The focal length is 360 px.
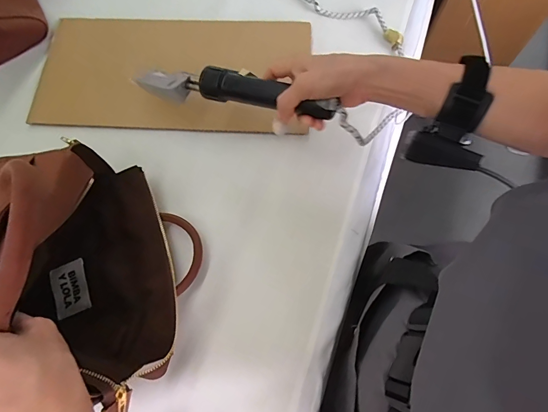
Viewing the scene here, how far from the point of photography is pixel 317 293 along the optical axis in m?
0.424

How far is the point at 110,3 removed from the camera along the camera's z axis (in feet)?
1.965

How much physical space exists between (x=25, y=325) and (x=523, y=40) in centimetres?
132.3

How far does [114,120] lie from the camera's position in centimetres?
48.8

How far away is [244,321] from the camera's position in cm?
41.1

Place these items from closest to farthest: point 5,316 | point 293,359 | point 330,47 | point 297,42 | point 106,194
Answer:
point 5,316 < point 293,359 < point 106,194 < point 297,42 < point 330,47

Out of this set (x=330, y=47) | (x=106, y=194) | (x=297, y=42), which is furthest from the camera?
(x=330, y=47)

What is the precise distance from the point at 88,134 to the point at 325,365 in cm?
41.6

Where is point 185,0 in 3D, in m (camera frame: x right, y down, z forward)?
(-0.150, -0.349, 0.605)

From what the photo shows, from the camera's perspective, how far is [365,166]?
0.463 meters

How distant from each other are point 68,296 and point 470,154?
18.09 inches

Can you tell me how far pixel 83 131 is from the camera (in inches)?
18.96

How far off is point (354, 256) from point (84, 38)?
490 millimetres

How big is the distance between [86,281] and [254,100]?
28.6 cm

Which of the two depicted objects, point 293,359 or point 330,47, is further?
point 330,47

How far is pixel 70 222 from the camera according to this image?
43.1cm

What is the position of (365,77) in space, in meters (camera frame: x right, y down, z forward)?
(0.087, -0.122, 0.338)

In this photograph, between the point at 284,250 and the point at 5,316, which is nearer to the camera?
the point at 5,316

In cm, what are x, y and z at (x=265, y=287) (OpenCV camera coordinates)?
(-1.0, 9.7, 42.5)

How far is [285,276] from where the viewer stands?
43.1cm

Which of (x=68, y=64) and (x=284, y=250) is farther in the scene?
(x=68, y=64)

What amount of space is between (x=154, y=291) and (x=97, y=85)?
0.302 m

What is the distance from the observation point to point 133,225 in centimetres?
43.0
